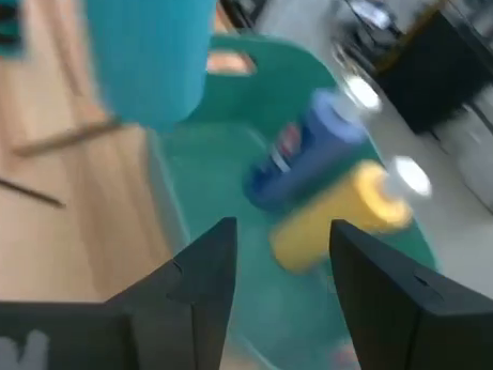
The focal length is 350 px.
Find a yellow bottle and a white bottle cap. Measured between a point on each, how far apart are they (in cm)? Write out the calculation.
Yellow bottle: pixel (364, 200), depth ≈ 24.9 cm
White bottle cap: pixel (406, 184), depth ≈ 23.6 cm
Offset across the image ≈ 2.8 cm
Depth offset = 24.9 - 23.6 = 1.3 cm
Distance = sqrt(offset across the image^2 + depth offset^2) = sqrt(2.8^2 + 1.3^2) = 3.1 cm
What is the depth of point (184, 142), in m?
0.367
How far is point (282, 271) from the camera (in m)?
0.345
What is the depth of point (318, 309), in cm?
33.9
